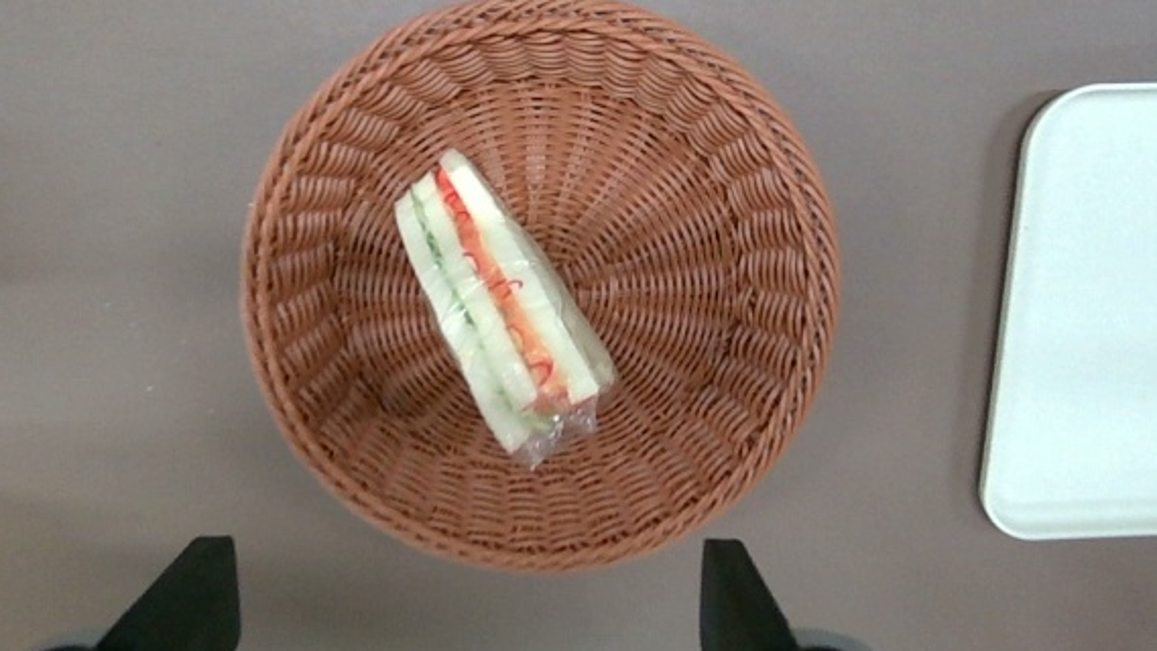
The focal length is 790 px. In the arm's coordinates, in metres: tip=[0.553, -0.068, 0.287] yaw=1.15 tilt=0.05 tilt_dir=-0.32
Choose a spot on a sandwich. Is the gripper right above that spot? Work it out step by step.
Sandwich: at (497, 310)
Spot straight below the gripper: (500, 329)
Offset right in the image ≈ -0.001 m
Offset up in the image ≈ 0.006 m
Image right, in the arm's axes = (cos(yaw), sin(yaw)) = (cos(1.15), sin(1.15)) = (0.408, 0.913)
Image up, in the arm's axes = (-sin(yaw), cos(yaw)) = (-0.913, 0.408)
Move = offset right × image right + offset up × image up = -0.001 × (0.408, 0.913) + 0.006 × (-0.913, 0.408) = (-0.006, 0.002) m
New position = tip + move = (0.553, -0.068) + (-0.006, 0.002) = (0.547, -0.066) m
Length of the move = √((-0.006)² + 0.002²) = 0.006 m
Lined up (within 0.02 m)? 0.006 < 0.02, so yes
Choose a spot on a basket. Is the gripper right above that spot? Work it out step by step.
Basket: at (714, 184)
Spot straight below the gripper: (500, 329)
Offset right in the image ≈ 0.111 m
Offset up in the image ≈ 0.053 m
Image right, in the arm's axes = (cos(yaw), sin(yaw)) = (cos(1.15), sin(1.15)) = (0.408, 0.913)
Image up, in the arm's axes = (-sin(yaw), cos(yaw)) = (-0.913, 0.408)
Move = offset right × image right + offset up × image up = 0.111 × (0.408, 0.913) + 0.053 × (-0.913, 0.408) = (-0.003, 0.123) m
New position = tip + move = (0.553, -0.068) + (-0.003, 0.123) = (0.550, 0.055) m
Length of the move = √((-0.003)² + 0.123²) = 0.123 m
Lined up (within 0.02 m)? 0.123 ≥ 0.02, so no
